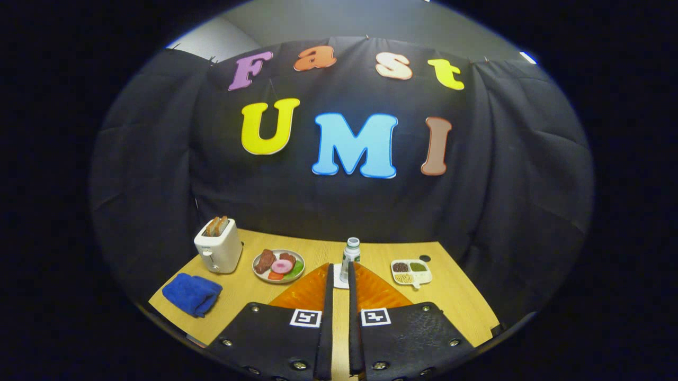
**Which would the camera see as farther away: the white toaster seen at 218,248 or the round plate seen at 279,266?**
round plate

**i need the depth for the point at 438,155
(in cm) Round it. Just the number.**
69

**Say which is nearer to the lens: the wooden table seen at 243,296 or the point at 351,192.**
wooden table seen at 243,296

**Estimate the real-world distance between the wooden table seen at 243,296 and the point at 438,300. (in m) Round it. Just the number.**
0.63

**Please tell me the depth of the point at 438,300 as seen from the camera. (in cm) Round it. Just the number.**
41

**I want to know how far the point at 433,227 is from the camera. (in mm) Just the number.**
804

